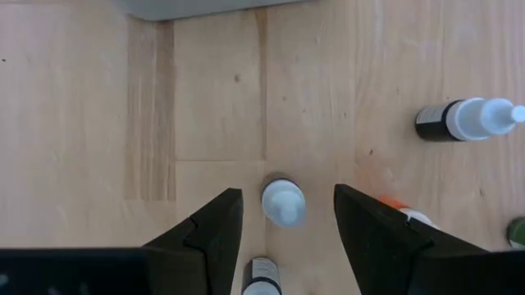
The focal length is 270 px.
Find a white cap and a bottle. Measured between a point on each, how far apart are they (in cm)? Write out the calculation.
White cap: at (283, 197), depth ≈ 12.1 cm
Bottle: at (467, 120), depth ≈ 10.4 cm
Offset across the image ≈ 8.0 cm
Depth offset = 12.1 − 10.4 = 1.7 cm
Distance = √(offset across the image² + depth offset²) = √(8.0² + 1.7²) = 8.2 cm
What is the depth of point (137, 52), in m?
0.14
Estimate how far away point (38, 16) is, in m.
0.13
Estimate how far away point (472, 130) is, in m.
0.10
